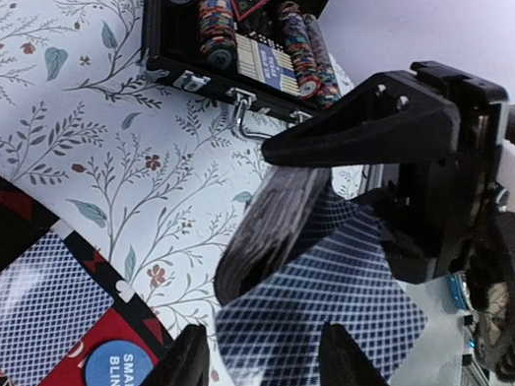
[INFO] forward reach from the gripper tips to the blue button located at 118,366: 0.040 metres
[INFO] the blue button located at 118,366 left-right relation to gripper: left
